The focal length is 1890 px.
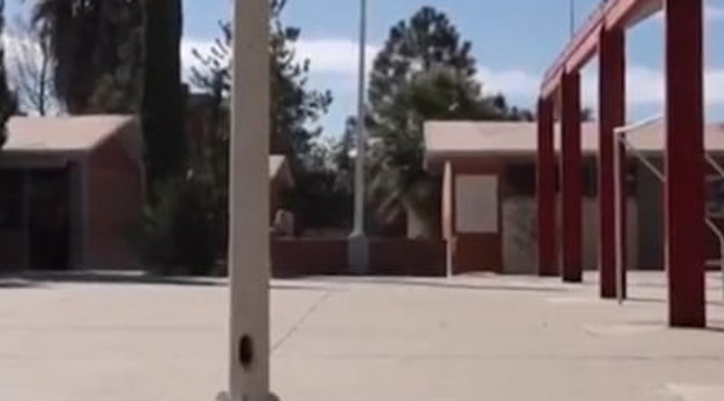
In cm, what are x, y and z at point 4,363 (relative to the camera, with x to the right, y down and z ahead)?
(-285, 130, 1496)

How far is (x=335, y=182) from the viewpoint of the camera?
65.8 m

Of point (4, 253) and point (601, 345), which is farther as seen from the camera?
point (4, 253)

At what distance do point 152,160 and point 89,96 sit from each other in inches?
625

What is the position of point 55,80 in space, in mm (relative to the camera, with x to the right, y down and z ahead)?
(-10346, -4051, 63107)

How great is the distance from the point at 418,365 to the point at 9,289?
18.4 meters

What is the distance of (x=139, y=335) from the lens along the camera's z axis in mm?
18639

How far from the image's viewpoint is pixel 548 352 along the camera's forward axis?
1620 cm

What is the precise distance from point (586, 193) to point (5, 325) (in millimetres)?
26808

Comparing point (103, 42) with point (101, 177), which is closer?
point (101, 177)

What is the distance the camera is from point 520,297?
27.7 metres

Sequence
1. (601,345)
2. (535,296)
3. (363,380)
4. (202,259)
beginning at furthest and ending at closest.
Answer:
(202,259) > (535,296) > (601,345) > (363,380)

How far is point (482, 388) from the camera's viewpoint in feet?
42.2

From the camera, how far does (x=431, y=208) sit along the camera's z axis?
55683 millimetres

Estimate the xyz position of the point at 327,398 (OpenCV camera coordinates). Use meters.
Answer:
(-0.22, 1.26, 12.15)

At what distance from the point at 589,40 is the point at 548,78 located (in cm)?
699

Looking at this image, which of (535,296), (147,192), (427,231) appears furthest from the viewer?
(427,231)

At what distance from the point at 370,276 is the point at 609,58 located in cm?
1601

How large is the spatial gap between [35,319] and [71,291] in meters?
9.02

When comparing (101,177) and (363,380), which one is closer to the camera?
(363,380)

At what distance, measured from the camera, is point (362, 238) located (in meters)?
43.9

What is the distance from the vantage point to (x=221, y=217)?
40578 millimetres

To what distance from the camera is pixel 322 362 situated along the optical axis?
15.2m
